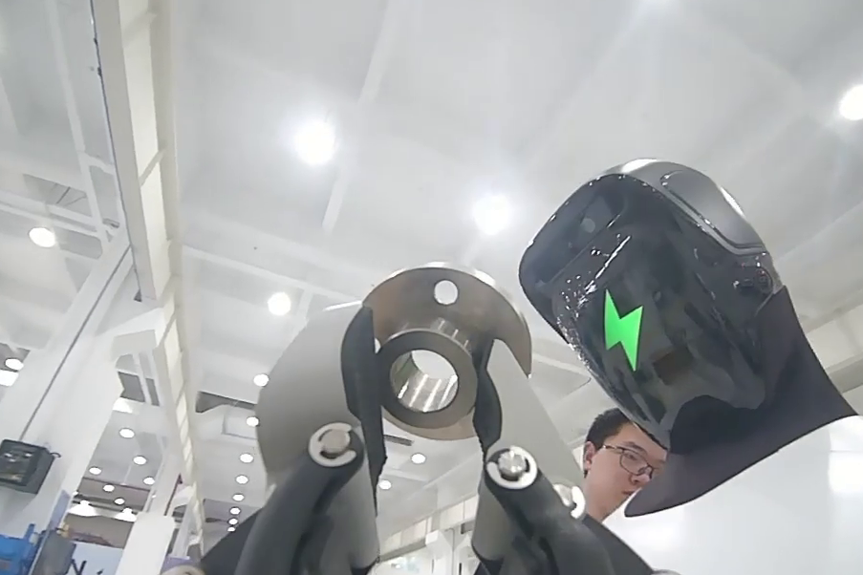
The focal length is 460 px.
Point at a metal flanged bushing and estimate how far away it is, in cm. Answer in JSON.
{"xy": [443, 310], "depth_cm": 13.5}
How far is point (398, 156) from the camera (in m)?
5.408
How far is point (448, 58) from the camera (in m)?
4.648
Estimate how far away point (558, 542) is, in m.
0.075
